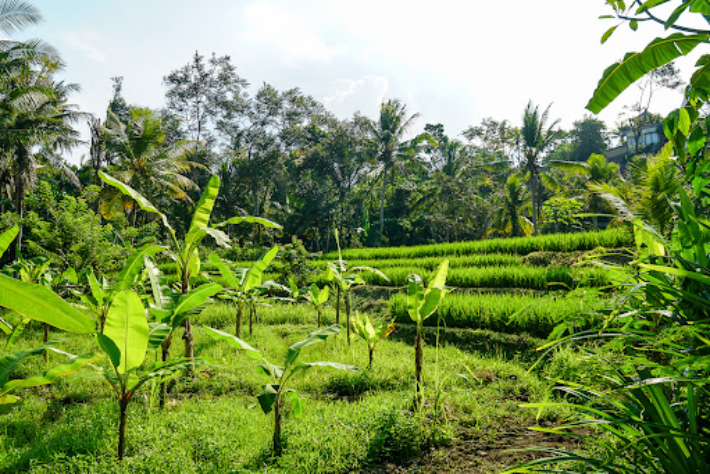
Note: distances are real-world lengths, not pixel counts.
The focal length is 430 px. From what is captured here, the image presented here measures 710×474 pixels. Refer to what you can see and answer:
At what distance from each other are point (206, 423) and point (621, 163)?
37.2 m

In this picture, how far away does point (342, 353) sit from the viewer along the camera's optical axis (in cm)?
556

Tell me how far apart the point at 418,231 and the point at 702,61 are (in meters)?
24.8

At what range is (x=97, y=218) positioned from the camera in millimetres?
9282

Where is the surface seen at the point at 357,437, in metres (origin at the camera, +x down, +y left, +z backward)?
(1.33, -0.02, -2.94)

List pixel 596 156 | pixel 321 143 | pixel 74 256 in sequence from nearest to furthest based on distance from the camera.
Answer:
pixel 74 256, pixel 596 156, pixel 321 143

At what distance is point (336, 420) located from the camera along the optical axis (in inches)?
126

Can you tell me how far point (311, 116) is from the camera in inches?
1066

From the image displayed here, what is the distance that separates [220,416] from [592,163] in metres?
18.8

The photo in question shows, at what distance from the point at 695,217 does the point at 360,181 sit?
2746 centimetres

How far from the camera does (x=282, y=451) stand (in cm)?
273

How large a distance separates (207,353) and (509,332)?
4.12 meters

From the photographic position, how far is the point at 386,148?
24.0 meters

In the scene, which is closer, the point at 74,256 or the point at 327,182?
the point at 74,256

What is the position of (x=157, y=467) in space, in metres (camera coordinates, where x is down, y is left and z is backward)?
(1.30, 1.12, -2.47)

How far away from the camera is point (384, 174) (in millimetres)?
24248

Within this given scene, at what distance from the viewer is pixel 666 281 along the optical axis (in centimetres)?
169

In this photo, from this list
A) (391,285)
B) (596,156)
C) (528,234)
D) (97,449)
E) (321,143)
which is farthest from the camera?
(321,143)

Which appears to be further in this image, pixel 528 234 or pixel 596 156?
pixel 528 234

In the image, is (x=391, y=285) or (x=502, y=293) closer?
(x=502, y=293)

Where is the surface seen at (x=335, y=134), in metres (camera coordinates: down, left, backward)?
(-6.06, 1.15, -25.12)

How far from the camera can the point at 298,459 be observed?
263 cm

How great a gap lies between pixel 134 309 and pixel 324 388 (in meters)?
2.55
